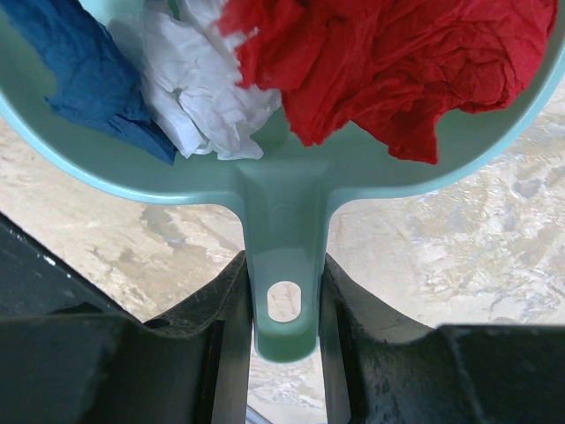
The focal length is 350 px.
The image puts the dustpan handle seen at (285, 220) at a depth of 10.9 centimetres.
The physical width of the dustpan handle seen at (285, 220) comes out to 2.6 centimetres.
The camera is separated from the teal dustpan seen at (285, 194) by 10.6 centimetres.
